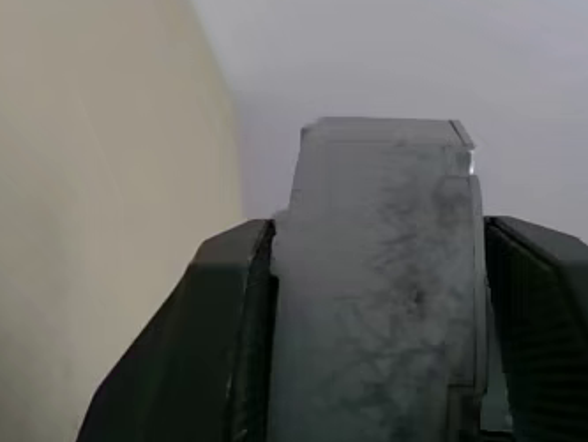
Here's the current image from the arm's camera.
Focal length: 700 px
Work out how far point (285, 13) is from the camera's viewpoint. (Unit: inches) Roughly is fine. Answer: 27
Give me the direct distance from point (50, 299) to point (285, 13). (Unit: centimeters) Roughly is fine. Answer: 49
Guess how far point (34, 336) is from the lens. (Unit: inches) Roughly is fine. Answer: 10
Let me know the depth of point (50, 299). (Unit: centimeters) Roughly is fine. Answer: 28
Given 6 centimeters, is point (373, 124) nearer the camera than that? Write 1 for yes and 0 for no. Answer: 0
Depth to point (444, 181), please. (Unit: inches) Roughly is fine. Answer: 4
